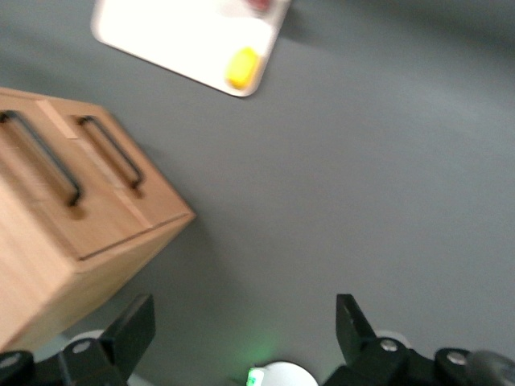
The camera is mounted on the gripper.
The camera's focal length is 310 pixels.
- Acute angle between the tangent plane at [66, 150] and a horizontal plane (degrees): 89
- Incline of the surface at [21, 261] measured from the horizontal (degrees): 1
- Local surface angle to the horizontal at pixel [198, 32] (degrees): 0
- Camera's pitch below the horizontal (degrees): 74
